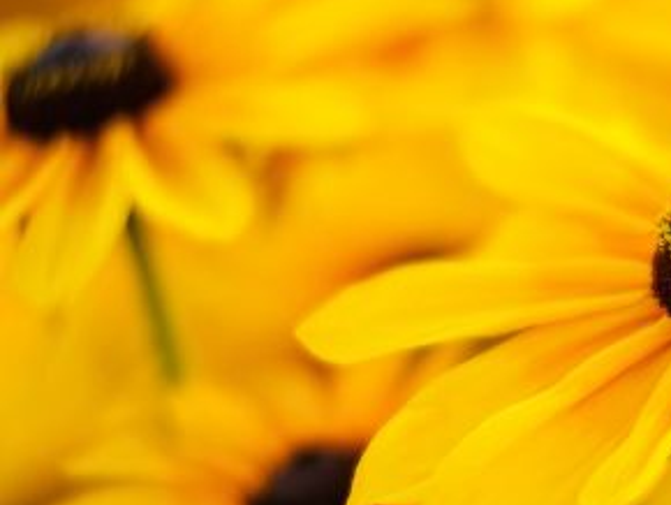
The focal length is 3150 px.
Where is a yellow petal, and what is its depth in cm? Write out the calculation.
Pixel: (466, 302)
Edges: (299, 330), (646, 274)
Size in pixels = sqrt((646 - 299)^2 + (330 - 274)^2) = 351 px
True size ≈ 3.5 cm
Distance from the camera = focal length * true size / size in pixels = 3150 * 3.5 / 351 = 31.4 cm
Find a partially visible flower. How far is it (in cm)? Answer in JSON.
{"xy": [237, 503], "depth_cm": 33.9}
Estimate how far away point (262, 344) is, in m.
0.412
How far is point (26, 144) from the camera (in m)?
0.378
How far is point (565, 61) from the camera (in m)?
0.425
